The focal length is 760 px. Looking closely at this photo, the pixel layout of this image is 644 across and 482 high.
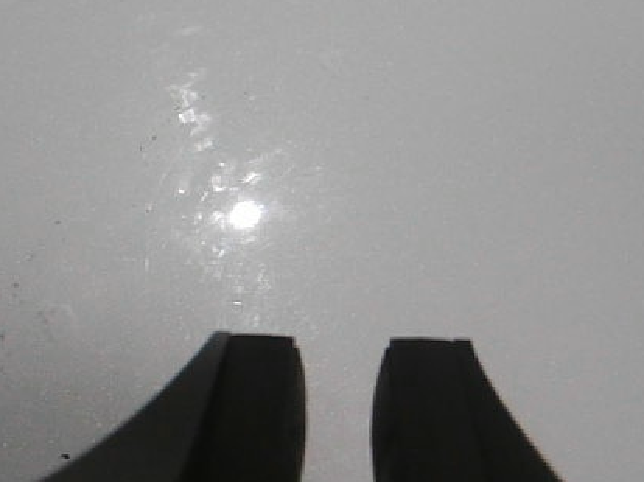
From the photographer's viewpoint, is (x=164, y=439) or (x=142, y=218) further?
(x=142, y=218)

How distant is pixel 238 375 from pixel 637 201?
10.00 inches

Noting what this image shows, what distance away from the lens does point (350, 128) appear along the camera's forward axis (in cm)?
33.2

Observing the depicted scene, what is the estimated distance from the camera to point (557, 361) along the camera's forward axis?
11.10 inches

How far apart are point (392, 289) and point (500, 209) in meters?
0.058

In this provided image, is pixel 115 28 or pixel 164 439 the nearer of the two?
pixel 164 439

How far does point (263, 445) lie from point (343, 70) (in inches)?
10.91

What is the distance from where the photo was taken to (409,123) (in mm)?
333

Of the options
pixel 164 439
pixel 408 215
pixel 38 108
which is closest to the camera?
pixel 164 439

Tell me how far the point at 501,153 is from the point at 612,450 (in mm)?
127

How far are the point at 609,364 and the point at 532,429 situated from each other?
0.129 ft

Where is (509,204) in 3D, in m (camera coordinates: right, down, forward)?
(0.078, -0.015, 0.313)

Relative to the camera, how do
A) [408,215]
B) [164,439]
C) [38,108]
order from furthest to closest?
[38,108]
[408,215]
[164,439]

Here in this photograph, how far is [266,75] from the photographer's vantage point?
34.6 centimetres

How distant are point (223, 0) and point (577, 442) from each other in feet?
0.829

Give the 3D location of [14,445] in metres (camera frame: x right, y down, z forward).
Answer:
(-0.106, 0.071, 0.272)

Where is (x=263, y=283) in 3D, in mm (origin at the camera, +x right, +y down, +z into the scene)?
(-23, 17, 298)

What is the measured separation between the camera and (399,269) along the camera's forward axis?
0.300 metres

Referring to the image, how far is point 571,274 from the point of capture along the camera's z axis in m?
0.298

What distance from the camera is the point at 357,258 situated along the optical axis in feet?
0.992

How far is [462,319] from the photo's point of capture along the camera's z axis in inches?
11.43

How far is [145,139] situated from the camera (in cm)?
33.1

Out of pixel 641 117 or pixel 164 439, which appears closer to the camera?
pixel 164 439
